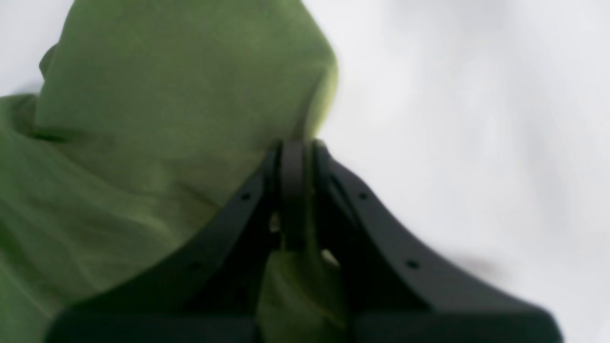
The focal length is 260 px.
[INFO] pixel (x=448, y=58) z distance from camera: 160 millimetres
[INFO] pixel (x=513, y=55) depth from viewpoint: 152 millimetres
[INFO] est. distance pixel (x=448, y=58) to pixel (x=556, y=190): 98 millimetres
[INFO] nearest pick (pixel (x=285, y=79), pixel (x=428, y=222)): pixel (x=285, y=79)
[INFO] pixel (x=556, y=190) observed depth: 147 millimetres
[INFO] range to pixel (x=74, y=127): 134 millimetres
[INFO] pixel (x=239, y=36) distance from viewpoint: 129 millimetres
[INFO] straight-line distance pixel (x=239, y=36) to pixel (x=513, y=55): 157 millimetres
